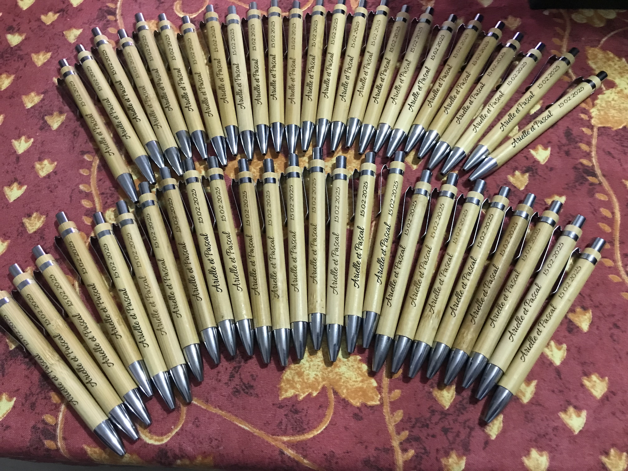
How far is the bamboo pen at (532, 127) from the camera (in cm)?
36.3
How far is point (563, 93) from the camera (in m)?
0.368
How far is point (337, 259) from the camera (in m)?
0.324
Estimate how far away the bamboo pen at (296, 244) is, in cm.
33.0
